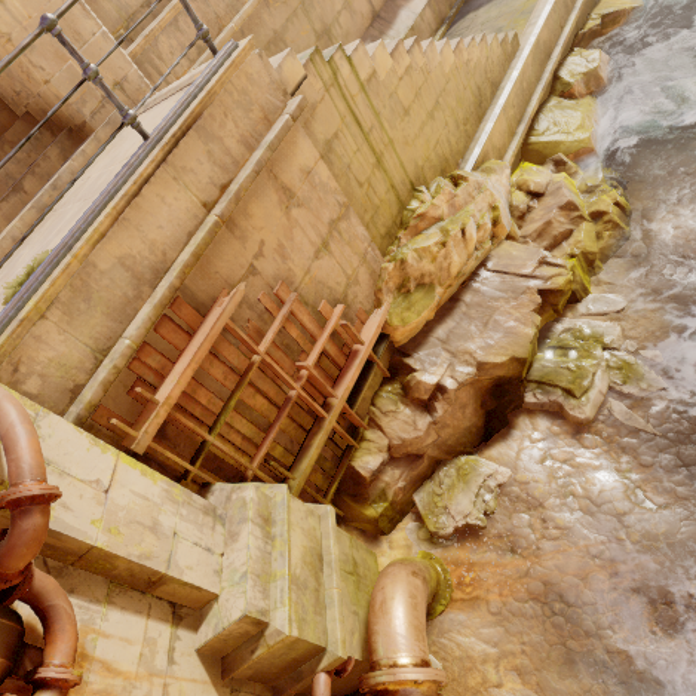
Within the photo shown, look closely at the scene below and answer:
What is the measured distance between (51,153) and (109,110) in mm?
864

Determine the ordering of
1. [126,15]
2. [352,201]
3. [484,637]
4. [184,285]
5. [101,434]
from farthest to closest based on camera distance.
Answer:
[126,15] > [352,201] > [484,637] > [184,285] > [101,434]

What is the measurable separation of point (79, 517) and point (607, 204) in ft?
25.8

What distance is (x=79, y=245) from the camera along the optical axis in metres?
3.30

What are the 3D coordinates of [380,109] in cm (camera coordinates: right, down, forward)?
(36, -289, 603)

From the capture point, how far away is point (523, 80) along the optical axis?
28.4 feet

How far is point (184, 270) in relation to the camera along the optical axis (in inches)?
153

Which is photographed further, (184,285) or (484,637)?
(484,637)

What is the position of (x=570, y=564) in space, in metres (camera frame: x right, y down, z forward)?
(2.21, 2.20, 4.92)

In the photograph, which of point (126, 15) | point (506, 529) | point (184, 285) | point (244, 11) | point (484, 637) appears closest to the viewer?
point (184, 285)

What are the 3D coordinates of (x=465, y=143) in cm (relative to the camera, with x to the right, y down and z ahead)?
(174, -310, 769)

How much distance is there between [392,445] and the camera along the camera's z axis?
5740 millimetres

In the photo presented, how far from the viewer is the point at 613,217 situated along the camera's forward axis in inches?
288

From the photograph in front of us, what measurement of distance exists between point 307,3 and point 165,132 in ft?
20.8

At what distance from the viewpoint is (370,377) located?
19.5 ft

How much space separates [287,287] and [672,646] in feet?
15.7

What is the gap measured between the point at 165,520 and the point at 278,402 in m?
1.90

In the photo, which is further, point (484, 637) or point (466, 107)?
point (466, 107)

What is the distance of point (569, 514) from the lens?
526 cm

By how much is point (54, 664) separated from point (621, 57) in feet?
44.3

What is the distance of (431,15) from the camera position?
1071 centimetres

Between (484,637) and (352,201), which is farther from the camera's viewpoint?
(352,201)

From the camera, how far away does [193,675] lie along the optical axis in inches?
123
